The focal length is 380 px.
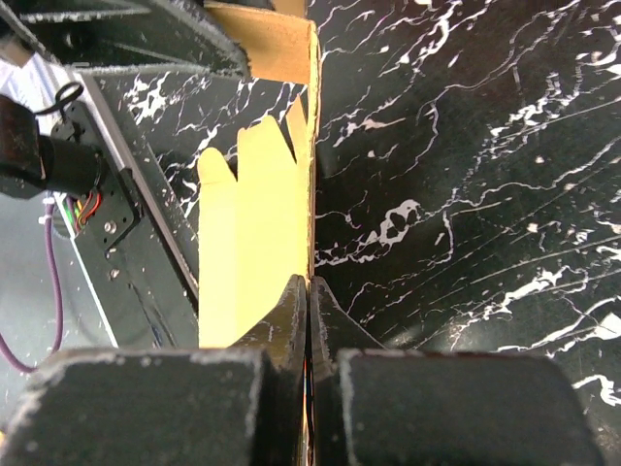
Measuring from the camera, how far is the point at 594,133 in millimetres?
257

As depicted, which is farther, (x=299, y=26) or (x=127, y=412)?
(x=299, y=26)

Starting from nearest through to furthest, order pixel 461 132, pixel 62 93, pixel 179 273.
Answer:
pixel 461 132
pixel 179 273
pixel 62 93

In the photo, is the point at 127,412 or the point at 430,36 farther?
the point at 430,36

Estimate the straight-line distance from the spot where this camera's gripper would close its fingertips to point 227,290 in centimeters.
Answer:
16.9

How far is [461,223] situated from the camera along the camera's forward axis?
29.1 centimetres

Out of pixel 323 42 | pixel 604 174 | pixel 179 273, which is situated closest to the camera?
pixel 604 174

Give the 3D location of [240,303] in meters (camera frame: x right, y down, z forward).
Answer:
(-0.058, 0.051, 0.295)

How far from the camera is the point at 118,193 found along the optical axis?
441 millimetres

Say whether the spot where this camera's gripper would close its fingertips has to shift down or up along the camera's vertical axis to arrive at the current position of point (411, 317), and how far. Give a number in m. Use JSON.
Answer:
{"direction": "down", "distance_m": 0.045}

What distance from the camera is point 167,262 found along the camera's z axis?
415mm

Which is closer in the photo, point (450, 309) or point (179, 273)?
point (450, 309)

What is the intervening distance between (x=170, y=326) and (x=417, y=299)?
26.5 cm

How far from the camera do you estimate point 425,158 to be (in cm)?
30.4

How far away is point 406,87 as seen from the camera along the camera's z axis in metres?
0.313

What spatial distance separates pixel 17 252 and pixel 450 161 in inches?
23.28

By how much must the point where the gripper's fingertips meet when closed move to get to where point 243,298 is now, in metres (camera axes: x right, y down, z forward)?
(-0.053, 0.028, 0.145)

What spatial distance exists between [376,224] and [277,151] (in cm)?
10.2

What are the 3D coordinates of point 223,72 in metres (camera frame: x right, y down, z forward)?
(-0.033, -0.061, 0.140)

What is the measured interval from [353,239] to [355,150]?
0.077 metres

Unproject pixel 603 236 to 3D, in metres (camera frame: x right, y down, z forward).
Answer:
(0.194, -0.001, 0.252)

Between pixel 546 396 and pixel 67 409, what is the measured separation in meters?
0.040

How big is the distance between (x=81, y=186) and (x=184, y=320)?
20.5 centimetres

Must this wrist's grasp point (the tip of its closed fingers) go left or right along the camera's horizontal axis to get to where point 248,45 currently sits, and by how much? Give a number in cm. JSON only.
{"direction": "left", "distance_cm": 2.4}

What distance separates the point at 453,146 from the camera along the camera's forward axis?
11.63 inches

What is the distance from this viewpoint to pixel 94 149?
45.5 cm

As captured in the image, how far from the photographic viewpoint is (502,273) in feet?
0.910
